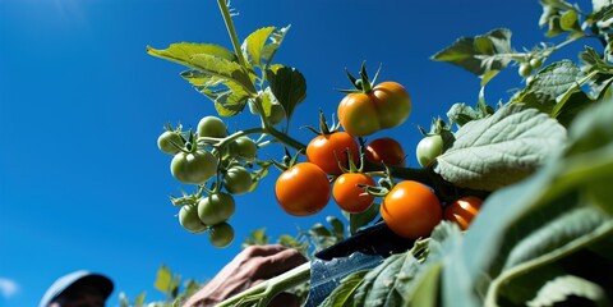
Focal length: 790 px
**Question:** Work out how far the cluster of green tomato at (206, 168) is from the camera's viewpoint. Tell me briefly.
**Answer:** Approximately 64.9 centimeters.

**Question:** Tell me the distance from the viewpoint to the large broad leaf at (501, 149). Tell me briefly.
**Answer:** About 47.1 centimeters.

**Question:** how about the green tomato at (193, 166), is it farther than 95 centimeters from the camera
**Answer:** No

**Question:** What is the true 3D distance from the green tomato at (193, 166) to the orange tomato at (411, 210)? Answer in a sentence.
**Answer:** My estimate is 20.7 centimeters.

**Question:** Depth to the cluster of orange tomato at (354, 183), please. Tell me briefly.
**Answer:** Approximately 56.6 centimeters.

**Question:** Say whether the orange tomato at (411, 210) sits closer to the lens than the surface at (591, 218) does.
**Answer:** No

